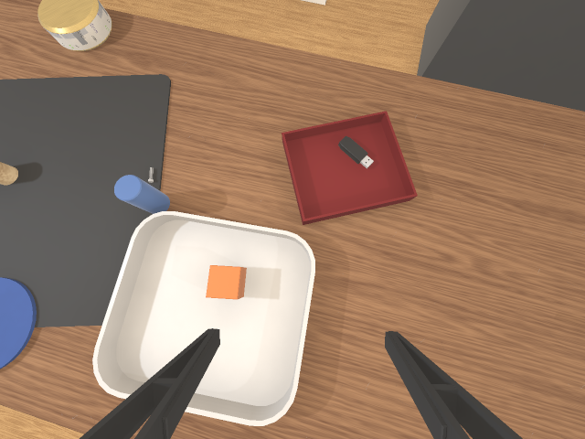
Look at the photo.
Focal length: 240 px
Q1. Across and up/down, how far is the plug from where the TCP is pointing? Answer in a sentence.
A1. Centering the claw on the plug means moving it 6.9 centimetres to the right and 10.6 centimetres up.

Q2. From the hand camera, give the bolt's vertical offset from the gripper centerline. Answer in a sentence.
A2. According to the wrist camera, the bolt sits relative to the claw's center line at 7.6 centimetres up.

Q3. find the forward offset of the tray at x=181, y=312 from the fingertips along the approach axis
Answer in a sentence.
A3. The fingertips would come level with the tray at x=181, y=312 after a forward move of 16.9 centimetres.

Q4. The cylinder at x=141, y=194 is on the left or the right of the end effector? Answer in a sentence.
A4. With the gripper as reference, the cylinder at x=141, y=194 sits to the left.

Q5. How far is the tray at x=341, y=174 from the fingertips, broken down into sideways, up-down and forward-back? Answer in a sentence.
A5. The displacement from the fingertips to the tray at x=341, y=174 in the end-effector frame is 5.2 centimetres to the right, 7.8 centimetres up and 23.4 centimetres forward.

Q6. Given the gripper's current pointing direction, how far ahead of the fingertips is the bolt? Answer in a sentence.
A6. To be level with the bolt, the gripper must still advance 22.2 centimetres.

